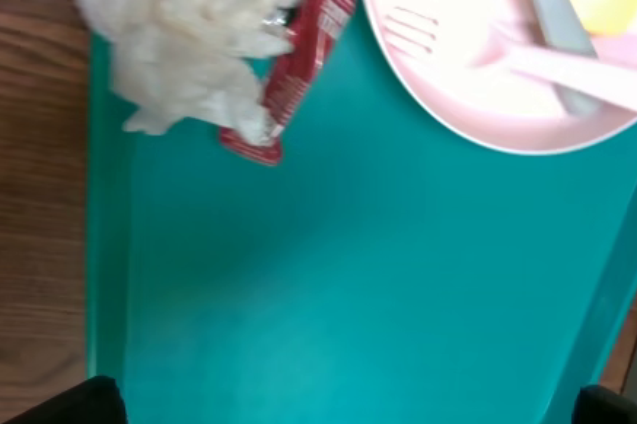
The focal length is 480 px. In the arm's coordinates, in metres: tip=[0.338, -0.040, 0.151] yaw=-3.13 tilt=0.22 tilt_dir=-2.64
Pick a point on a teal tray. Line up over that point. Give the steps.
Teal tray: pixel (357, 300)
Spot straight below the gripper: (286, 196)
Gap right in the picture ≈ 0.037 m
Gap up in the picture ≈ -0.063 m
Picture right, in the arm's axes = (cos(yaw), sin(yaw)) = (cos(-3.13), sin(-3.13)) = (-1.000, -0.012)
Picture up, in the arm's axes = (-sin(yaw), cos(yaw)) = (0.012, -1.000)
Move = gap right × picture right + gap up × picture up = 0.037 × (-1.000, -0.012) + (-0.063) × (0.012, -1.000) = (-0.038, 0.063) m
Target = tip + move = (0.338, -0.040) + (-0.038, 0.063) = (0.300, 0.023) m
Length of the move = √((-0.038)² + 0.063²) = 0.074 m
Lined up before the move (within 0.02 m)? 0.074 ≥ 0.02, so no
